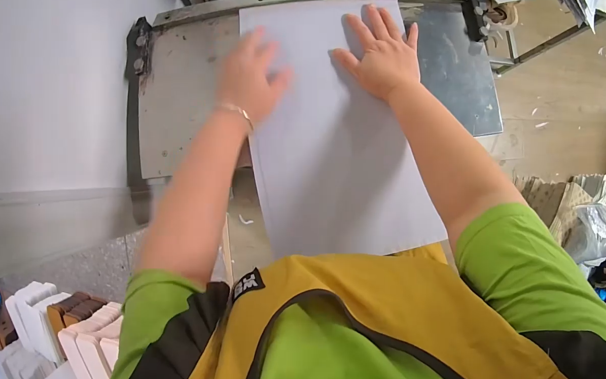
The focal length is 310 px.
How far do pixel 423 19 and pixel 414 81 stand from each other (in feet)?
0.560

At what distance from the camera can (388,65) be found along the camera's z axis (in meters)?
0.402

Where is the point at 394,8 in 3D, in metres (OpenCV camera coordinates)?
(0.141, -0.296, 0.433)

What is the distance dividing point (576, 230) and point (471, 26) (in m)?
1.041

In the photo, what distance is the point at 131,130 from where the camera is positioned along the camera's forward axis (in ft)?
1.672

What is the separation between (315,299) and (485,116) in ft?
1.323

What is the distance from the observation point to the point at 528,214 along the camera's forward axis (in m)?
0.242

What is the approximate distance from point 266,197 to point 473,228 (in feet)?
0.947

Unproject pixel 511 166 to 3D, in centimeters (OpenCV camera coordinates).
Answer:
(96.9, -8.4, 122.4)

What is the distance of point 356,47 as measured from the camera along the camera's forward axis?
1.404 ft

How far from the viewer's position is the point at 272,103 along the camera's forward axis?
0.422 m

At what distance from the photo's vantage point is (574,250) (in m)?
0.869

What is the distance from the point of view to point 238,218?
4.016ft

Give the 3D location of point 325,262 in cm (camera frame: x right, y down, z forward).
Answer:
(2.1, 7.5, 31.6)

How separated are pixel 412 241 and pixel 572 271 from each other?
10.77 inches

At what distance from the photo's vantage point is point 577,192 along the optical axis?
91.1 cm

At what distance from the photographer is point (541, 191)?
3.635ft

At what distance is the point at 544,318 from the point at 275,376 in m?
0.197
